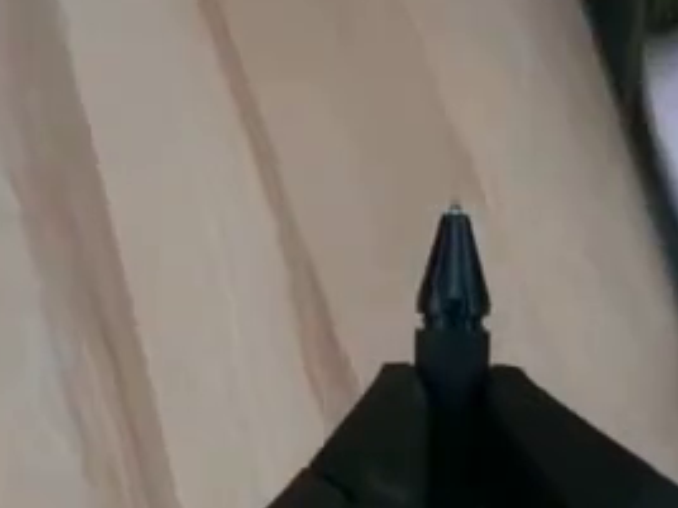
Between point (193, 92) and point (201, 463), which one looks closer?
point (201, 463)

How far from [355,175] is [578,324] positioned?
0.068 meters

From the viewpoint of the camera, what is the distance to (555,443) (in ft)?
0.260

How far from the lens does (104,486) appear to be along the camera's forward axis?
0.636 ft

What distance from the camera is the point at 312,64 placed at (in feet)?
0.751

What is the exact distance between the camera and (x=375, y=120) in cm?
21.8

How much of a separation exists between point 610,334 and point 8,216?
0.531ft

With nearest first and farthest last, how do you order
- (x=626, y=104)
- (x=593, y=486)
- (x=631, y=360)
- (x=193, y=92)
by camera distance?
1. (x=593, y=486)
2. (x=631, y=360)
3. (x=626, y=104)
4. (x=193, y=92)

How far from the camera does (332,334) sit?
0.647 ft

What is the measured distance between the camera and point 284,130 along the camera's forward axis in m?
0.222

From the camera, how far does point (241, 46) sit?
0.236 m

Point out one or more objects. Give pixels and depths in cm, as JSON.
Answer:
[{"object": "black pen", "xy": [451, 281], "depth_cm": 10.6}]

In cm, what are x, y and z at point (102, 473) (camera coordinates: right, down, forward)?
(-5.6, 5.2, 19.5)

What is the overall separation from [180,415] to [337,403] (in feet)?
0.125

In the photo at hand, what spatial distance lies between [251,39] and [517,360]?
120 mm

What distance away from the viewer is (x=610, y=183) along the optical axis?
0.198 m

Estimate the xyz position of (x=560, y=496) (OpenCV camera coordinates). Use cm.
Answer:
(1.9, 2.0, 6.8)

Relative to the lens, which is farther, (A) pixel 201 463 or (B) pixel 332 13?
(B) pixel 332 13
